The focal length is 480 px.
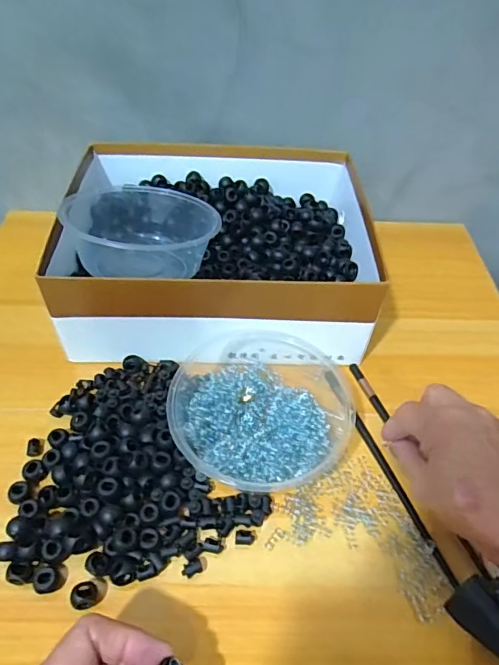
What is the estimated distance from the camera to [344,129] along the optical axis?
546 mm

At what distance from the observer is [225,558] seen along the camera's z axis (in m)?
0.35

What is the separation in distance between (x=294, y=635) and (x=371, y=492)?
120mm

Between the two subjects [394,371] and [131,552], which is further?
[394,371]

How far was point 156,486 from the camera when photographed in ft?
1.22

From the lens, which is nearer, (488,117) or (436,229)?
(488,117)

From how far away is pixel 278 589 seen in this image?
0.34m

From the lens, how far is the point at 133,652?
26.3 centimetres

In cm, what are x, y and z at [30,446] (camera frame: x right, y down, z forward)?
(-18.2, 9.4, 39.7)

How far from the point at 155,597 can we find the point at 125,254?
29.9 cm

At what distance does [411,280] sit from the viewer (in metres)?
0.56

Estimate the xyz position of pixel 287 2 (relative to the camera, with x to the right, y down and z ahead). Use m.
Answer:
(0.036, -0.315, 0.455)

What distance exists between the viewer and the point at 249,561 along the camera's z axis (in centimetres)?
35.1

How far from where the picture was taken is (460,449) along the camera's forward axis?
320 millimetres

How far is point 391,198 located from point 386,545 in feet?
1.36

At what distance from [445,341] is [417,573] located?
0.776 ft

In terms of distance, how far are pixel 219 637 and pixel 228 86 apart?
50.4cm

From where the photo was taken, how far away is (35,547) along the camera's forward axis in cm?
33.8

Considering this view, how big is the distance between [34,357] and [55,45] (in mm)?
308

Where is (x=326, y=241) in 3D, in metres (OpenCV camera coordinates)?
(0.085, -0.100, 0.528)

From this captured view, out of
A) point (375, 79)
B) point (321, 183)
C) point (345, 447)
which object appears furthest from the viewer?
point (321, 183)

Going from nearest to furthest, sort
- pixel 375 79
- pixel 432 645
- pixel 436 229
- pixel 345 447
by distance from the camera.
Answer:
pixel 432 645, pixel 345 447, pixel 375 79, pixel 436 229
